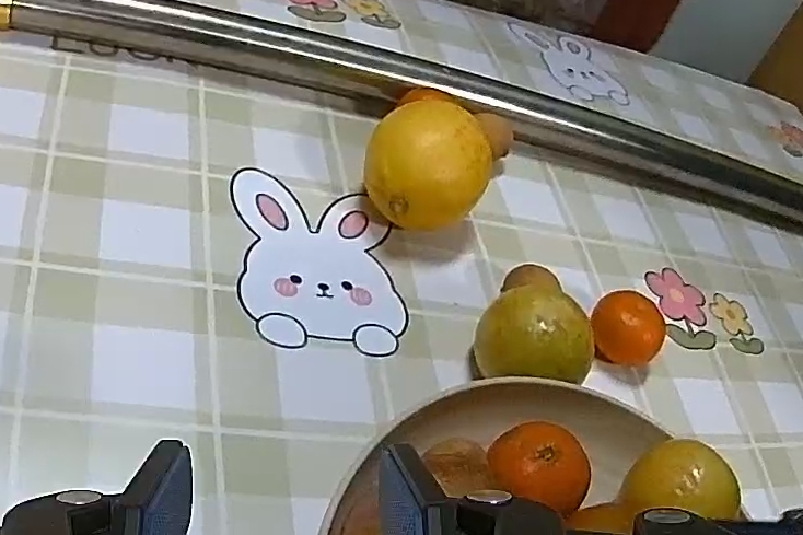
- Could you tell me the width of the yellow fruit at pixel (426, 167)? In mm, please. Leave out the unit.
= 57
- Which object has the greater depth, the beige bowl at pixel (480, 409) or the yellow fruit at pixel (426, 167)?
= yellow fruit
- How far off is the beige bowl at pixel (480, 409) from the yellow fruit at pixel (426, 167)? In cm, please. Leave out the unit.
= 10.6
